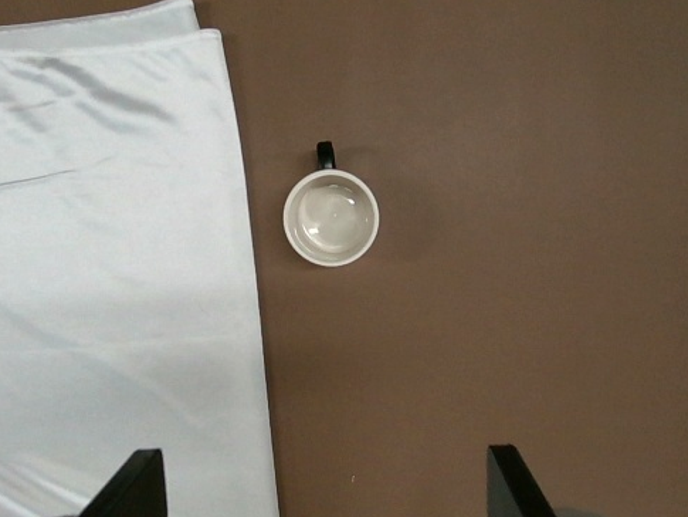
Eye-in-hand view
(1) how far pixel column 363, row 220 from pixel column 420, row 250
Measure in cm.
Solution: 7.5 centimetres
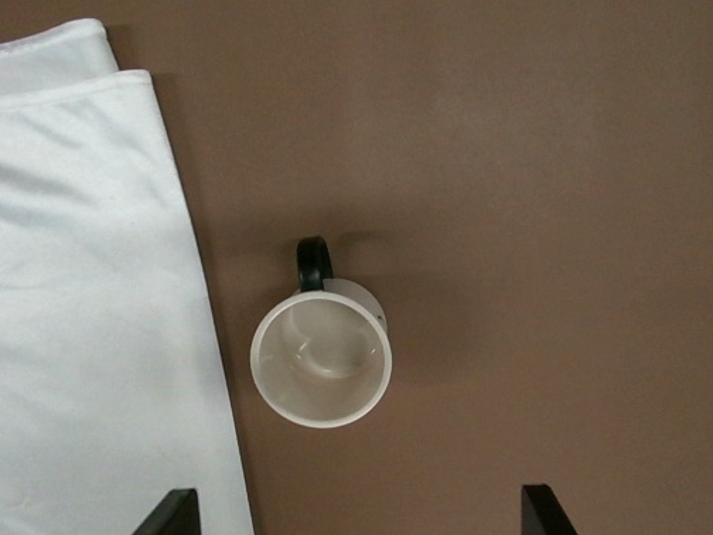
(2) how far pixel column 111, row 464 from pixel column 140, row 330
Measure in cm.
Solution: 12.7 centimetres
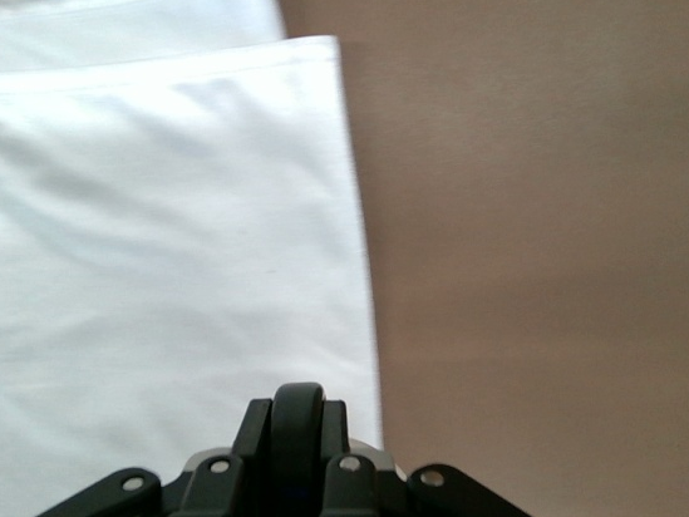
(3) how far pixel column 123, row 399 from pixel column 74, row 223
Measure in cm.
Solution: 10.0 centimetres
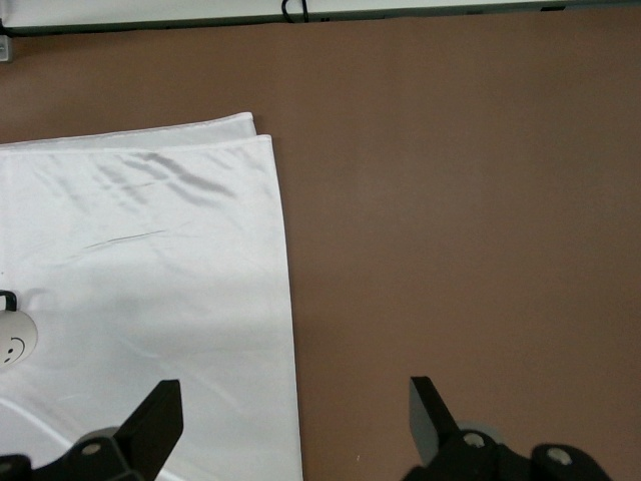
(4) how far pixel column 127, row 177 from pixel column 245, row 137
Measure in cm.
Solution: 20.2 centimetres
